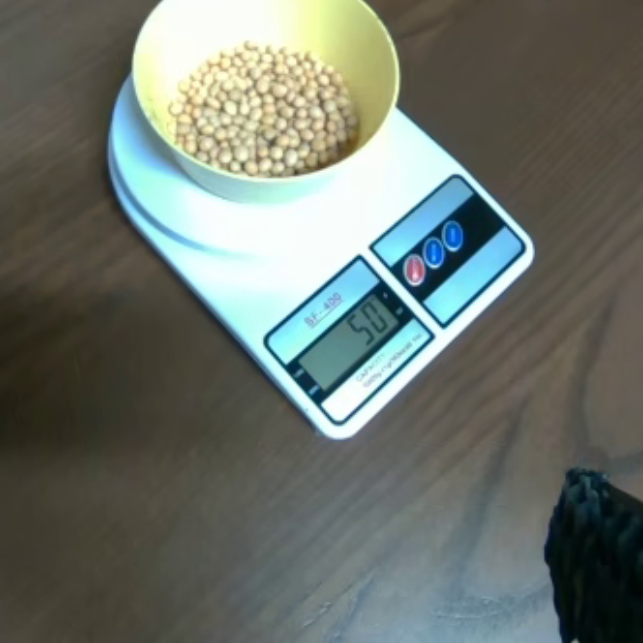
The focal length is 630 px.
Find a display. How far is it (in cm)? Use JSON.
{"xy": [363, 330], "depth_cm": 30.5}
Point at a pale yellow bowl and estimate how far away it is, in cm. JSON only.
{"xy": [272, 4], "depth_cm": 31.2}
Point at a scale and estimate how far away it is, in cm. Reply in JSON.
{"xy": [345, 277], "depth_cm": 31.1}
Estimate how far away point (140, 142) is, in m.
0.308
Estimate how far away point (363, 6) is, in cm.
29.2
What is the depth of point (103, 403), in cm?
30.5
